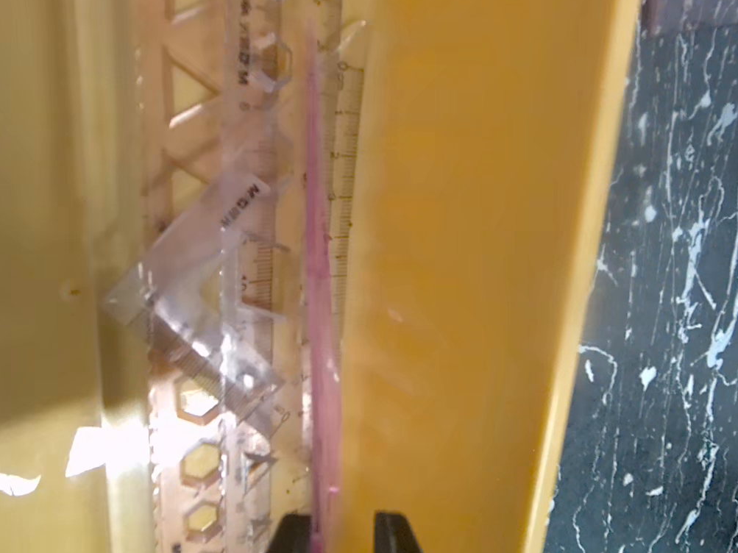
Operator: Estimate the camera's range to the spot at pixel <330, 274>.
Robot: about 13.0 centimeters
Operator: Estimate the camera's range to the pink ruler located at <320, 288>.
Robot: about 13.0 centimeters
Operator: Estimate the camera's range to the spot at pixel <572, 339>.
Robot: about 9.3 centimeters
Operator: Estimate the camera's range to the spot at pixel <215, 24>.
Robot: about 10.2 centimeters
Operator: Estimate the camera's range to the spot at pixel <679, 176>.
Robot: about 20.8 centimeters
